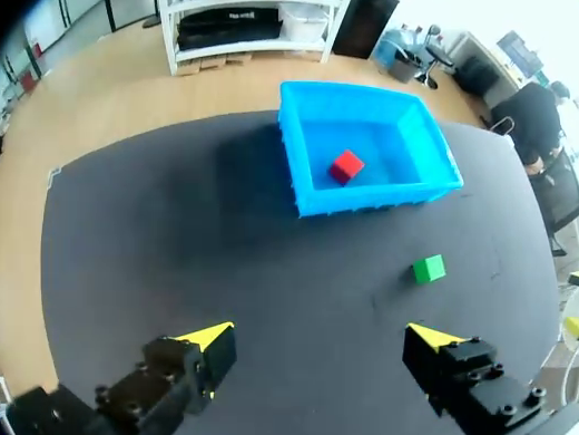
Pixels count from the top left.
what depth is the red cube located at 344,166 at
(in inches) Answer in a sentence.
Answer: The red cube located at 344,166 lies at roughly 10.8in from the camera.
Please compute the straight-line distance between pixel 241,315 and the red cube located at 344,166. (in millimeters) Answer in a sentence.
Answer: Measured point to point, pixel 241,315 and the red cube located at 344,166 are 206mm apart.
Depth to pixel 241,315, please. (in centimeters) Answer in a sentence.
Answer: Relative to the camera, pixel 241,315 sits at a depth of 22.9cm.
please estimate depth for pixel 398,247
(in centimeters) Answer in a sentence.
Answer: Pixel 398,247 sits 28.3cm from the camera.
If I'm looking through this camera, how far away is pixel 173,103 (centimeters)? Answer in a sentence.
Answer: The estimated depth of pixel 173,103 from the camera is 118.7cm.
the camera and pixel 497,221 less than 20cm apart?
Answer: no
